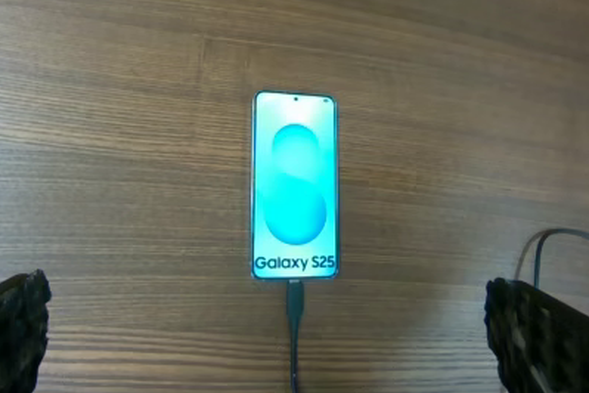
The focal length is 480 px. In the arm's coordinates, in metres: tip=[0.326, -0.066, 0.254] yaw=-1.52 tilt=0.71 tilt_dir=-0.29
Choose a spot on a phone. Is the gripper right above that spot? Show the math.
Phone: at (295, 204)
Where the gripper would land: (170, 250)
Error right in the picture ~ 0.094 m
Error up in the picture ~ 0.034 m
Picture right, in the arm's axes = (cos(yaw), sin(yaw)) = (cos(-1.52), sin(-1.52)) = (0.051, -0.999)
Picture up, in the arm's axes = (-sin(yaw), cos(yaw)) = (0.999, 0.051)
Move = error right * picture right + error up * picture up = 0.094 * (0.051, -0.999) + 0.034 * (0.999, 0.051) = (0.039, -0.092) m
Target = tip + move = (0.326, -0.066) + (0.039, -0.092) = (0.365, -0.158) m
Length of the move = sqrt(0.039**2 + (-0.092)**2) = 0.100 m
Lined up (within 0.02 m)? 0.100 >= 0.02, so no
